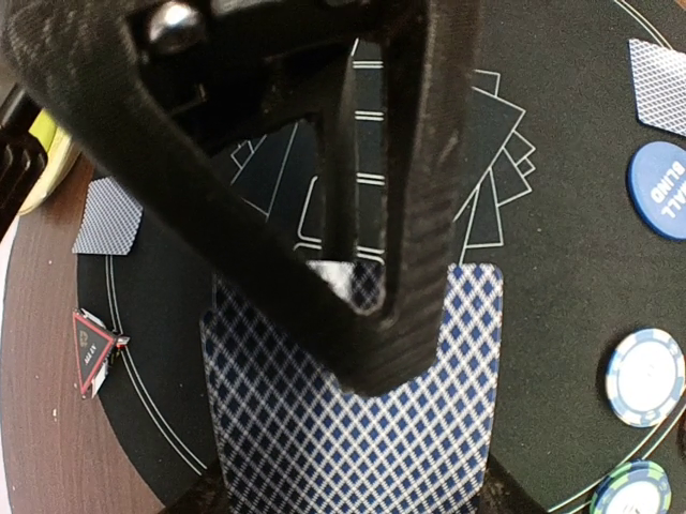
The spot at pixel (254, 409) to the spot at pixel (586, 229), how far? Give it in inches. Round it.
~6 inches

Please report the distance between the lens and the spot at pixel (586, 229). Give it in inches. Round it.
About 5 inches.

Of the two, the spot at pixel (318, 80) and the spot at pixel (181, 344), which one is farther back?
The spot at pixel (181, 344) sits farther back.

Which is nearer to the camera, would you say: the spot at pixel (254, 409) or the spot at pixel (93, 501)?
The spot at pixel (254, 409) is closest.

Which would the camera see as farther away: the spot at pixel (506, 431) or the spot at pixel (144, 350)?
The spot at pixel (144, 350), by depth.

